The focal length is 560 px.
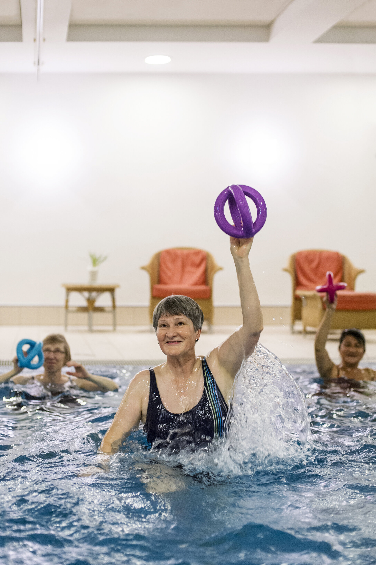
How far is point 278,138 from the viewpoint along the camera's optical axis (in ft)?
28.8

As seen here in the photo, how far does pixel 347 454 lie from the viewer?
8.57ft

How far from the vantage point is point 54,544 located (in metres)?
1.73

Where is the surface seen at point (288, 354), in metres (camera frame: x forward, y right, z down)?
(5.68, 1.02, 0.73)

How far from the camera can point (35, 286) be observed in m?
8.47

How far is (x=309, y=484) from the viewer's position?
222 cm

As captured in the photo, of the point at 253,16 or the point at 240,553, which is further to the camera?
the point at 253,16

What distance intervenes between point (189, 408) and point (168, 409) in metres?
0.08

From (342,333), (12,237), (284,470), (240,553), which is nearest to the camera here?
(240,553)

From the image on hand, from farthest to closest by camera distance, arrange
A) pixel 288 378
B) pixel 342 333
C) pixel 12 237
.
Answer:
pixel 12 237, pixel 342 333, pixel 288 378

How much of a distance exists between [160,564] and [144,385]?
706 millimetres

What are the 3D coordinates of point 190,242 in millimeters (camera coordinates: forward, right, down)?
(8695, 38, -623)

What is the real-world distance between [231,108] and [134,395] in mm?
7298

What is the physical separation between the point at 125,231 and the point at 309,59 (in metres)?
3.63

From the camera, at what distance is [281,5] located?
639 cm

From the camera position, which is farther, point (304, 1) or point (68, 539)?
point (304, 1)

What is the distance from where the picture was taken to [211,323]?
770cm

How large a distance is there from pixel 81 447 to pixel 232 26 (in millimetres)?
6011

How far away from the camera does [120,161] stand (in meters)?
8.56

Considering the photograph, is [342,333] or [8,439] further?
[342,333]

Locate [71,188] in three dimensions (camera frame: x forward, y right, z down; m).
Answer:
(8.50, -1.77, -1.42)

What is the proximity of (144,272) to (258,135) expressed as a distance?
109 inches

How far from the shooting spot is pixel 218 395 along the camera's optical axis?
216 centimetres
